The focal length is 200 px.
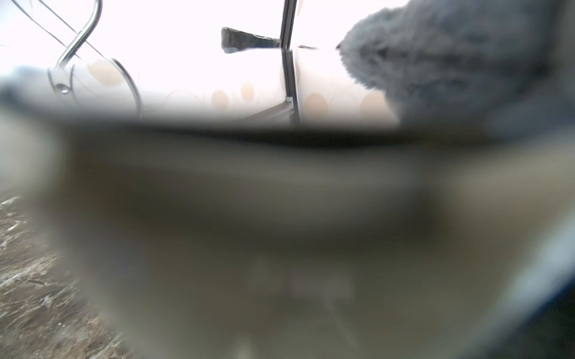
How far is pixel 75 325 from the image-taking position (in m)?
0.178

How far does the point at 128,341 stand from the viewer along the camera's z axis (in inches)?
6.91

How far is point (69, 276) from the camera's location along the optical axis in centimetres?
20.6

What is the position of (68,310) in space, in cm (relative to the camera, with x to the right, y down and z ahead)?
(-20.0, 11.4, 18.5)

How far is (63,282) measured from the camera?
202mm

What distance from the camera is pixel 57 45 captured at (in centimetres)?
27.7

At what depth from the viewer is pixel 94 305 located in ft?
0.627

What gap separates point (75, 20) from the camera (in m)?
0.274

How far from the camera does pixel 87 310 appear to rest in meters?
0.187

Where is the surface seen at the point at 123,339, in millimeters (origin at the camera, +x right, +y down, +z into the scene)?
(-143, 132, 176)

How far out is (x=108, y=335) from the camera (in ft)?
0.580
